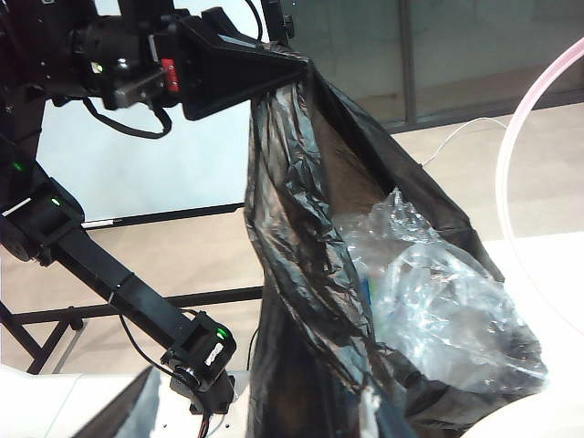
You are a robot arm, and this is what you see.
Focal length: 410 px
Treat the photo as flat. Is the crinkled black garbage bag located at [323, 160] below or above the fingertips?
above
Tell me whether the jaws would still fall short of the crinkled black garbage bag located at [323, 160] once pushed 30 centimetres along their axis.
no
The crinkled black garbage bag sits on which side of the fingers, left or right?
right
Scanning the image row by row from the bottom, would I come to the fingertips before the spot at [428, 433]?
no
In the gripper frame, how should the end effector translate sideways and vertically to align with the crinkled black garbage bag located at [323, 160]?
right by 2.3 centimetres, down by 3.3 centimetres
